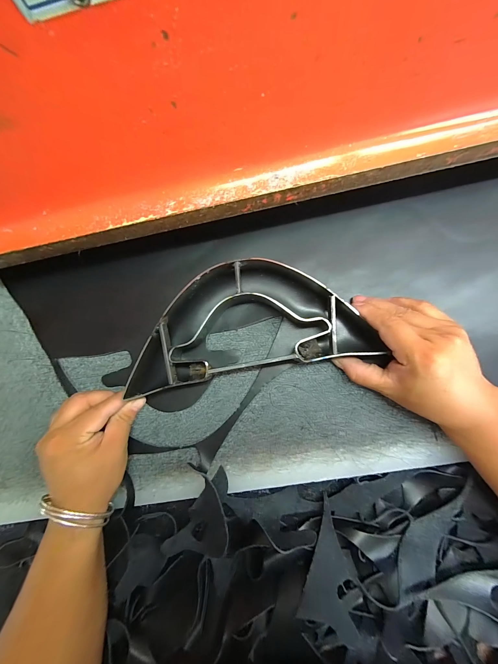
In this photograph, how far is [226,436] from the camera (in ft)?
0.90

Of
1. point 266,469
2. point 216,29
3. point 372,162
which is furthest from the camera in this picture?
point 266,469

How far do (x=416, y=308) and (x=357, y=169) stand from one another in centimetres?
13.8

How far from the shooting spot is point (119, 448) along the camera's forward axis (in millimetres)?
253

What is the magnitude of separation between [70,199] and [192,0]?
0.589 feet

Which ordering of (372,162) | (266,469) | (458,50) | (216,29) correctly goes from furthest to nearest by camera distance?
(266,469) > (372,162) > (458,50) > (216,29)

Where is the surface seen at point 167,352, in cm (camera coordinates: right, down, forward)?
(-8.2, 2.1, 25.9)

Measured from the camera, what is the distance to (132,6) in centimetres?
12.4

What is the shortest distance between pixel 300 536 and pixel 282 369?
0.556 feet

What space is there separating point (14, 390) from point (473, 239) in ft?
1.77

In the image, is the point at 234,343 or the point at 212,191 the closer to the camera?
the point at 212,191

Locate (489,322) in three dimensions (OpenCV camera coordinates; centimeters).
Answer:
(25.2, -1.0, 26.9)

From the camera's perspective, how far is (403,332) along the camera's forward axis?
0.699 ft

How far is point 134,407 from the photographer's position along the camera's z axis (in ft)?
0.90

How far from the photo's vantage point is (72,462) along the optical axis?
21.9 cm

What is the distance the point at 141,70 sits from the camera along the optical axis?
5.95 inches

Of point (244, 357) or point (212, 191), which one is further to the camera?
point (244, 357)

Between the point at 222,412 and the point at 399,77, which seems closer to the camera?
the point at 399,77

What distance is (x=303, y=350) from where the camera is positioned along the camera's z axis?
26.2 cm

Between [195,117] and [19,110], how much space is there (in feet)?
0.36

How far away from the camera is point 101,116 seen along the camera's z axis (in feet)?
0.58

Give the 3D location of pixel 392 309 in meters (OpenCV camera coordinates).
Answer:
(0.137, -0.022, 0.247)

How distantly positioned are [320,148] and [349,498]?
344mm
